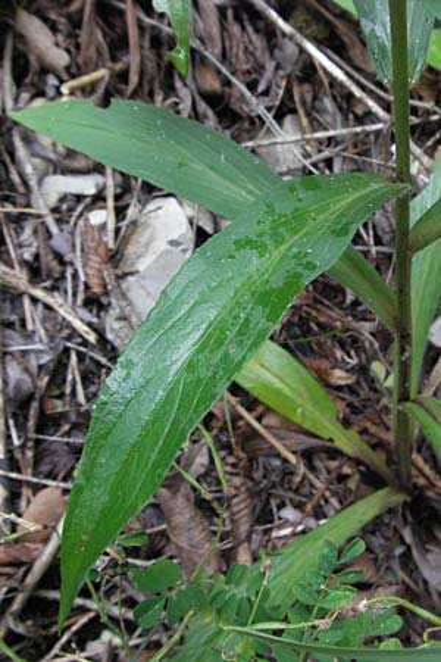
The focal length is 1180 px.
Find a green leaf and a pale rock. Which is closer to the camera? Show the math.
Green leaf: at (202, 347), depth ≈ 33.7 cm
Pale rock: at (149, 262), depth ≈ 49.5 cm
Depths: 33.7 < 49.5
Answer: green leaf
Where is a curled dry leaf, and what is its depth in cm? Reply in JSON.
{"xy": [240, 509], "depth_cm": 45.1}
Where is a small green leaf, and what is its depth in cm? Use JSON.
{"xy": [300, 400], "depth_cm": 46.2}
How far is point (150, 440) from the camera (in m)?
0.330
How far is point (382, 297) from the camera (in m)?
0.399
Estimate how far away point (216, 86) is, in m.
0.538
